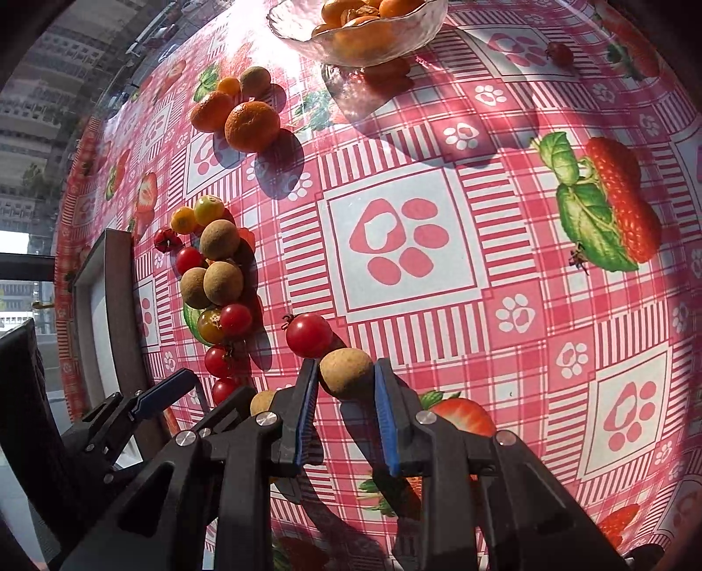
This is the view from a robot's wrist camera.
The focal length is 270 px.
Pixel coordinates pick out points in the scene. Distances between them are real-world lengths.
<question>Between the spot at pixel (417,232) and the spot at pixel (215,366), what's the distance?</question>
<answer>13.5 cm</answer>
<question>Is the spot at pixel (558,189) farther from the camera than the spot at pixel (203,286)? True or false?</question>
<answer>false</answer>
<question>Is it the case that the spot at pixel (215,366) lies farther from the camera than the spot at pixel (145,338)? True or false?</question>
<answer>false</answer>
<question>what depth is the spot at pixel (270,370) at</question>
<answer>15.0 cm</answer>
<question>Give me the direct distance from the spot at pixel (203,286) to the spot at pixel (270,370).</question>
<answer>6.5 cm</answer>
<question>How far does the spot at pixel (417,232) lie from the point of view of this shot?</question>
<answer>12.0 cm</answer>
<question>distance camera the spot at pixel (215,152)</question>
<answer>17.4 cm</answer>
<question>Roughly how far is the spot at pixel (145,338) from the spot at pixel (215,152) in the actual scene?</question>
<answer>18.2 cm</answer>
